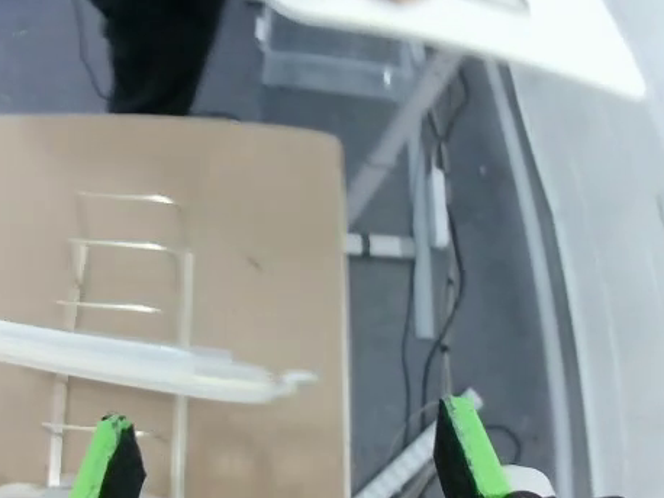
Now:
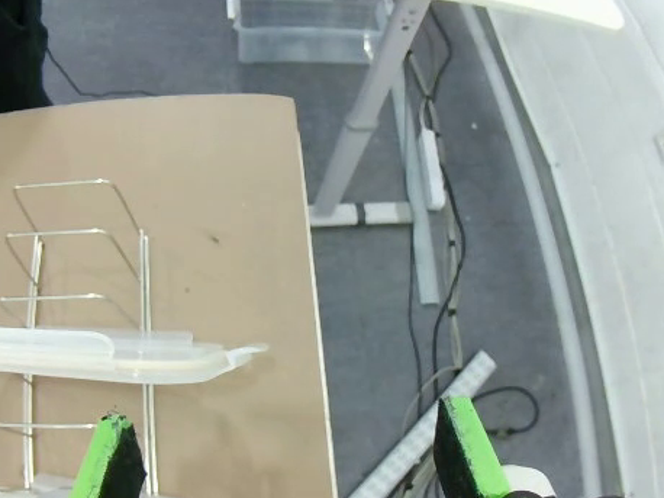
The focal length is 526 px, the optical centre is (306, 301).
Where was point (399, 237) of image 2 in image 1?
[400, 271]
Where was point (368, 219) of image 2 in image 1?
[373, 251]
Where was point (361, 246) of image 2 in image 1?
[364, 276]
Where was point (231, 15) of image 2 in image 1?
[259, 35]
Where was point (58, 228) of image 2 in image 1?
[111, 239]
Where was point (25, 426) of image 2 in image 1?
[55, 425]
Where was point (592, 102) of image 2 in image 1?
[600, 157]
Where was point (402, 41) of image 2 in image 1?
[431, 88]
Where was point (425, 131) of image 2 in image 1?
[435, 171]
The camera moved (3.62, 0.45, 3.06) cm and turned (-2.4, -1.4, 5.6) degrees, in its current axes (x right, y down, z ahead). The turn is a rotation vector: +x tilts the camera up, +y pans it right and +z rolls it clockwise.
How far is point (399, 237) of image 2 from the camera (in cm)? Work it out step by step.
Same point in image 1: (400, 271)
Lens distortion: small
Corrected for the turn = (400, 271) rotated by (2.4, 1.4, -5.6) degrees = (409, 239)
Disparity in x = 409 - 399 = 10 px
Pixels from centre = 409 - 306 = 103 px
Depth = (focal length * move right - pixels from centre * move ahead) / disparity = (526 * 3.62 - 103 * 3.06) / 10 = (1904.12 - 315.18) / 10 = 1588.94 / 10 = 158.9 cm
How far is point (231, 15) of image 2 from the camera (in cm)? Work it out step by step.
Same point in image 1: (259, 35)
Lens distortion: too large to triangulate
Depth by eye ~ 181.5 cm
